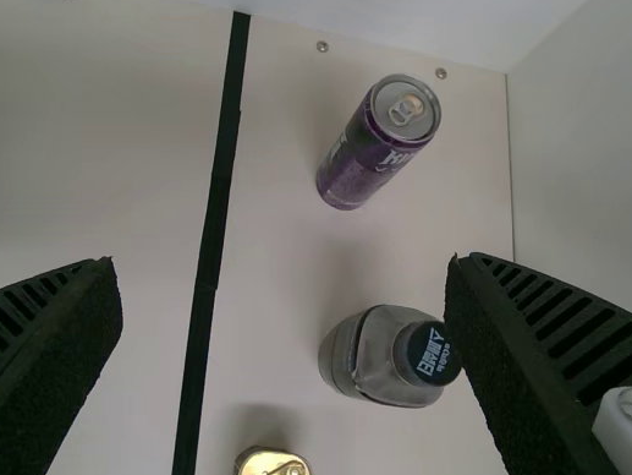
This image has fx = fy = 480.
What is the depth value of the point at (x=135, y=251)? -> around 41.6 centimeters
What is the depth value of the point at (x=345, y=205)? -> around 45.8 centimeters
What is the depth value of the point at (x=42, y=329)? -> around 8.3 centimeters
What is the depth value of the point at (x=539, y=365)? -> around 7.2 centimeters
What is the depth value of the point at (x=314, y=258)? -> around 45.4 centimeters
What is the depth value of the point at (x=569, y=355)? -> around 7.3 centimeters
